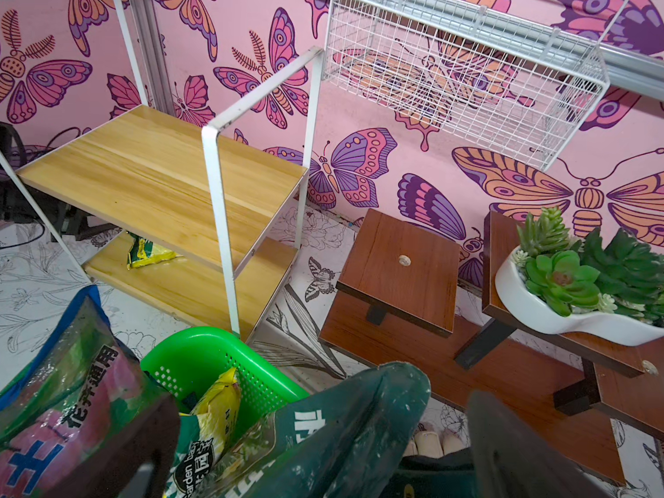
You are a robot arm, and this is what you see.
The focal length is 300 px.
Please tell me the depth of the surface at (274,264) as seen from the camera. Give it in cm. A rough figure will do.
53cm.
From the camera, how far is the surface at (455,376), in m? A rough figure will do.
0.49m.
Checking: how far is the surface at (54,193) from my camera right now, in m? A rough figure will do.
0.33m.
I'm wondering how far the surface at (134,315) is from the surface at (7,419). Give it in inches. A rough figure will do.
12in.
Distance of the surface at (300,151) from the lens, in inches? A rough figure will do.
26in.
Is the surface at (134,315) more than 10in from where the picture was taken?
Yep.
